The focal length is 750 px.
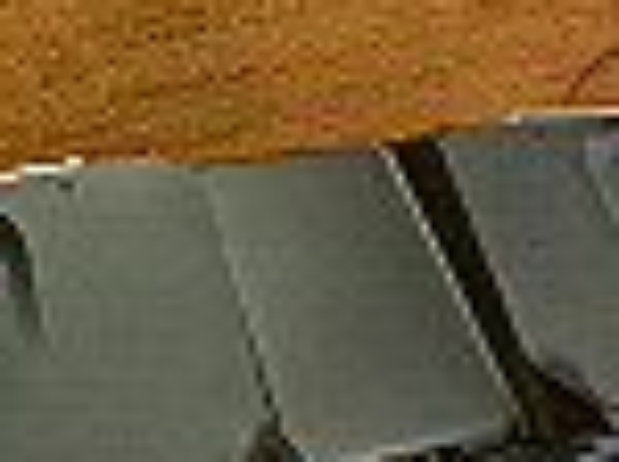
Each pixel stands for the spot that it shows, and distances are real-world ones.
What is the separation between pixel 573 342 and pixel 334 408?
0.186 metres

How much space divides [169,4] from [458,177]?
0.406 metres

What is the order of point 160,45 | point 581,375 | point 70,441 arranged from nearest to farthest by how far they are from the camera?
point 70,441, point 581,375, point 160,45

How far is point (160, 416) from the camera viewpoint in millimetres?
421

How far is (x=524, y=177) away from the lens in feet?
2.004

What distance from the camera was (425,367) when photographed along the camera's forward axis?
20.75 inches

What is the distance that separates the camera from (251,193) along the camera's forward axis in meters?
0.562

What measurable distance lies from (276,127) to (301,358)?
200 millimetres

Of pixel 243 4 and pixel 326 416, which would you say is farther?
pixel 243 4

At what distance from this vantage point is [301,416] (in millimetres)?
472

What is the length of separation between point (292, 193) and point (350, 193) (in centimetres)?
4.6

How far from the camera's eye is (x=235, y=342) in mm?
455

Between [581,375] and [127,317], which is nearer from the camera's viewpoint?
[127,317]

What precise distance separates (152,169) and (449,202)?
0.743 ft

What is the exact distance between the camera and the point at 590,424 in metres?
0.528

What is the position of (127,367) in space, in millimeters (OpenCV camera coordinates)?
(-107, 80, 427)

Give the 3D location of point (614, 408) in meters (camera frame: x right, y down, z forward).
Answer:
(0.206, 0.123, 0.546)

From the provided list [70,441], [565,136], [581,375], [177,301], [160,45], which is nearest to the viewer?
[70,441]

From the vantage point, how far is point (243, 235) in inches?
21.17

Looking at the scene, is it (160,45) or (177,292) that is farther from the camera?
(160,45)

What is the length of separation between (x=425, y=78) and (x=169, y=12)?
0.969 feet

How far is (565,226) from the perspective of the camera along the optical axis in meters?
0.603

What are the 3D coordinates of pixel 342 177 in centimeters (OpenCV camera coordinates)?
(2.3, -4.1, 59.2)
